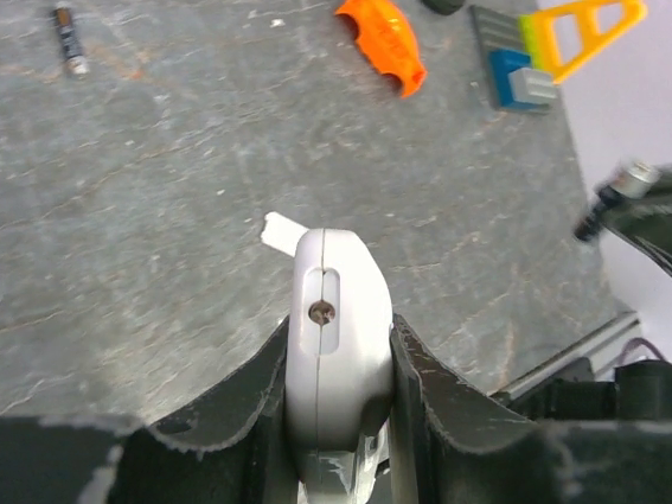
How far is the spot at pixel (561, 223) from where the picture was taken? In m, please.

About 0.653 meters

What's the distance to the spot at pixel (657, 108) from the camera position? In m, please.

About 0.684 meters

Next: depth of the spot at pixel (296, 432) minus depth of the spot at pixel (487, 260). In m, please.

About -0.434 meters

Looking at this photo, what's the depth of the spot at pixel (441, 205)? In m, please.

About 0.496 meters

